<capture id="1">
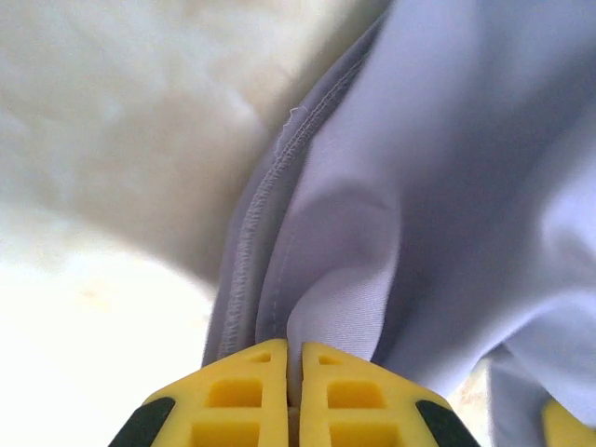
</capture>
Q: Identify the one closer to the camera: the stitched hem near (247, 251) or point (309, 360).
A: point (309, 360)
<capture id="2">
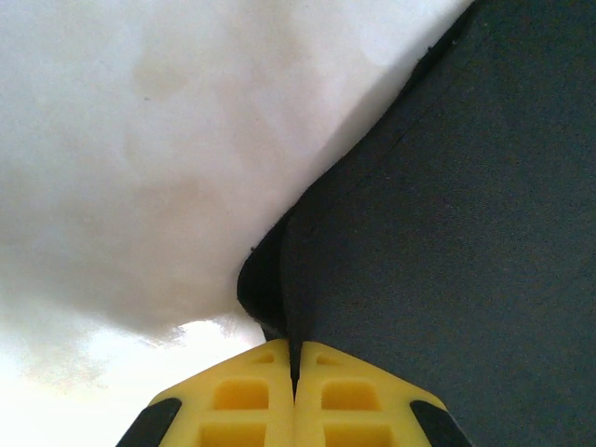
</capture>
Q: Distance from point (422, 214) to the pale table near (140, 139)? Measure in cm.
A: 7.8 centimeters
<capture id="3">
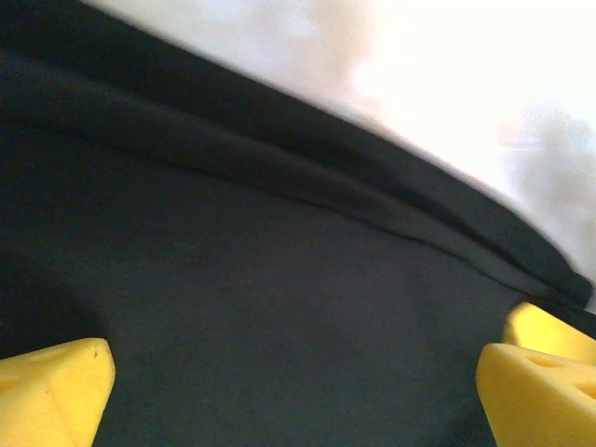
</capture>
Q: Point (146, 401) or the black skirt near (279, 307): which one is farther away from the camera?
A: the black skirt near (279, 307)
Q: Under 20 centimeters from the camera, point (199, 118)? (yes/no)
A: yes
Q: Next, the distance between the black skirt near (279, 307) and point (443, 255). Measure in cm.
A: 9.5 centimeters
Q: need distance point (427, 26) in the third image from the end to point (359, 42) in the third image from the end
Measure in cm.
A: 3.4 centimeters
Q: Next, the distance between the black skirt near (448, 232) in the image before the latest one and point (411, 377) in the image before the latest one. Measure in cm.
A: 6.1 centimeters
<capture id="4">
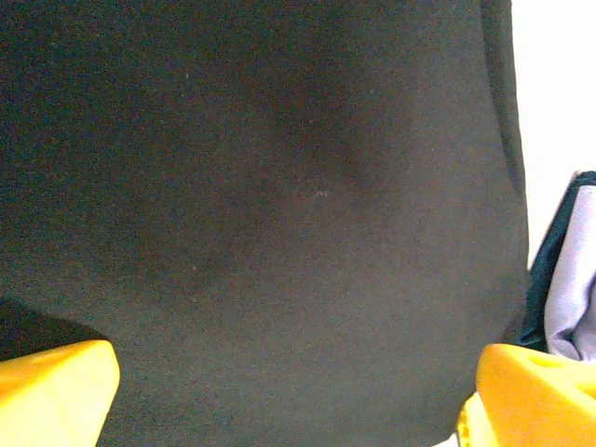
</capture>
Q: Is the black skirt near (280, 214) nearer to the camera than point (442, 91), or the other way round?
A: the black skirt near (280, 214)
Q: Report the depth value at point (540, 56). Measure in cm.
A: 23.9 centimeters
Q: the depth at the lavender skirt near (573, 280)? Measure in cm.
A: 37.9 centimeters
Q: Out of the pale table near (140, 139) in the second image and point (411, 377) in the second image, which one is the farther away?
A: point (411, 377) in the second image
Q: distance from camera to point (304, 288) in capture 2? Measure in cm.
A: 10.2 centimeters
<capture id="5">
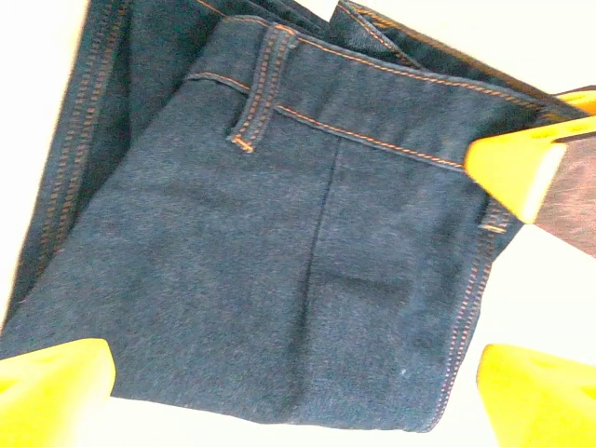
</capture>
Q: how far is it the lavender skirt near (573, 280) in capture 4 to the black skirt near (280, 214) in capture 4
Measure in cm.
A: 39.8 centimeters
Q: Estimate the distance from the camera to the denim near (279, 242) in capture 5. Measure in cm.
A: 18.2 centimeters
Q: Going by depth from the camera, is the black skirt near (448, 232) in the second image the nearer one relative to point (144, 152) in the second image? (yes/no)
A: no
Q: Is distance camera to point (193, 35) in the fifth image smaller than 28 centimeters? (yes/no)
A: yes
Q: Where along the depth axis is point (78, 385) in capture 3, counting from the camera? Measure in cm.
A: 8.1 centimeters
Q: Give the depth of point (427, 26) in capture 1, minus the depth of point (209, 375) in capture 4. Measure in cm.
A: 2.3 centimeters
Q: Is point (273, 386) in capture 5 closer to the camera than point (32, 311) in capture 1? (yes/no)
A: no
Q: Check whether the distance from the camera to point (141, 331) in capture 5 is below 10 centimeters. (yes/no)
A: no
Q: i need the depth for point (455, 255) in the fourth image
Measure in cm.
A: 22.8 centimeters
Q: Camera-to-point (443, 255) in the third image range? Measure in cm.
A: 18.3 centimeters
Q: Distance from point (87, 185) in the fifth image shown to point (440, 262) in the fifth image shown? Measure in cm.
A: 18.5 centimeters
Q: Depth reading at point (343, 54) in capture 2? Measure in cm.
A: 8.1 centimeters
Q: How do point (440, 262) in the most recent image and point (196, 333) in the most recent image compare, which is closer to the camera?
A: point (196, 333) in the most recent image
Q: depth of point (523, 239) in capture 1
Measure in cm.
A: 14.8 centimeters
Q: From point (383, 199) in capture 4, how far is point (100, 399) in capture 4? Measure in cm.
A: 12.6 centimeters
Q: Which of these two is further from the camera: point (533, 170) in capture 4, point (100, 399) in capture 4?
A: point (533, 170) in capture 4
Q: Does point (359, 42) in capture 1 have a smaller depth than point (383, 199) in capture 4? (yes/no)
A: yes
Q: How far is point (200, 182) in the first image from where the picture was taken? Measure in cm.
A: 11.6 centimeters
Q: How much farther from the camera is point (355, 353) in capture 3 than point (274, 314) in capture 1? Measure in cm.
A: 2.8 centimeters
